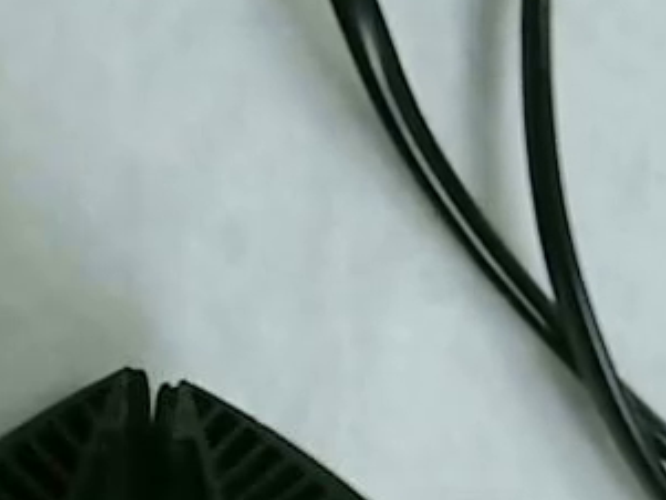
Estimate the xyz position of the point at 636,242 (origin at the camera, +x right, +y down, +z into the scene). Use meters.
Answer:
(0.043, -0.001, 0.150)

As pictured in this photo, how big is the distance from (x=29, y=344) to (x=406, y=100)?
0.06 metres

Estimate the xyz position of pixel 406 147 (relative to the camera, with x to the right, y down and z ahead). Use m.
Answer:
(0.010, -0.014, 0.135)

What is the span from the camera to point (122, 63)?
0.13 meters

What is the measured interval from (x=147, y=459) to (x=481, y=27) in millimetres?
73

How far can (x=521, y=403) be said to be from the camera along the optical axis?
148 mm

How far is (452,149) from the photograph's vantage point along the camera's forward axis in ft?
0.46

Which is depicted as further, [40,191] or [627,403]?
[627,403]

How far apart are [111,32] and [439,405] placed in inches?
2.70

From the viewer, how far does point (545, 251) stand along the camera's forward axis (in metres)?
0.14

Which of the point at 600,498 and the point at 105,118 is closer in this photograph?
the point at 105,118

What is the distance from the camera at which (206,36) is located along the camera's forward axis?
129mm

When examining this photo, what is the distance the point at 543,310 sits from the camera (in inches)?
5.75

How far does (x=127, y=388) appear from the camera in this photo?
4.74 inches

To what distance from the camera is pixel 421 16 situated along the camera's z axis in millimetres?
137

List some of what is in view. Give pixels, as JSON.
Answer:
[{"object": "thinner wire", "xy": [549, 127]}]

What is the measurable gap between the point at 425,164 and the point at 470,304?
22mm
